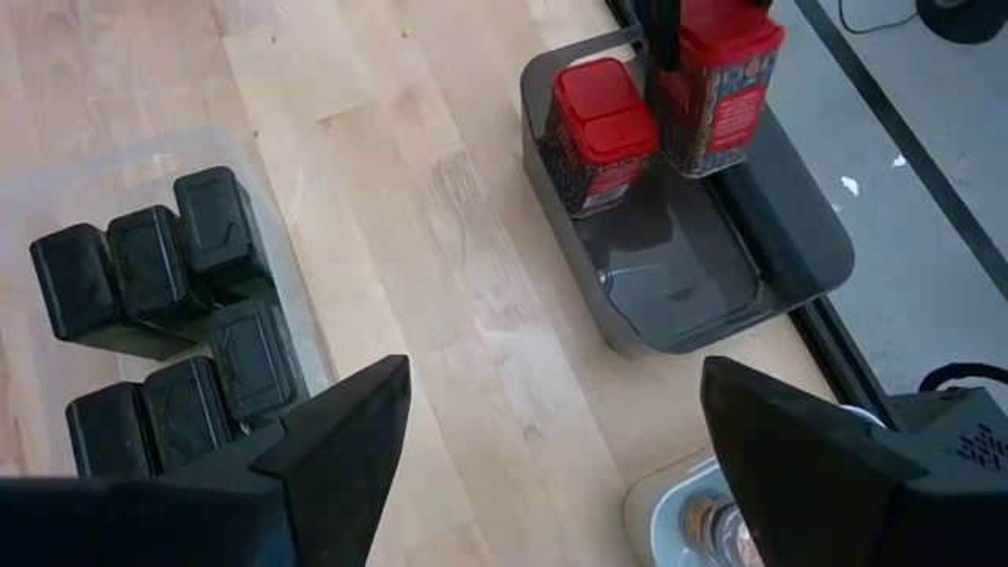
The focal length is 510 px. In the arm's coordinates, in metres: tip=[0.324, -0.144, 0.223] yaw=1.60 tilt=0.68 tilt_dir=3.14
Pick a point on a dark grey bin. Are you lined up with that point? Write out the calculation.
Dark grey bin: at (741, 259)
Going straight down, the gripper lands at: (517, 427)
Gap right in the picture ≈ 0.161 m
Gap up in the picture ≈ 0.117 m
Picture right, in the arm's axes = (cos(yaw), sin(yaw)) = (cos(1.60), sin(1.60)) = (-0.029, 1.000)
Picture up, in the arm's axes = (-sin(yaw), cos(yaw)) = (-1.000, -0.029)
Move = gap right * picture right + gap up * picture up = 0.161 * (-0.029, 1.000) + 0.117 * (-1.000, -0.029) = (-0.122, 0.158) m
New position = tip + move = (0.324, -0.144) + (-0.122, 0.158) = (0.202, 0.014) m
Distance to move = sqrt((-0.122)^2 + 0.158^2) = 0.200 m
Lined up (within 0.02 m)? 0.200 >= 0.02, so no
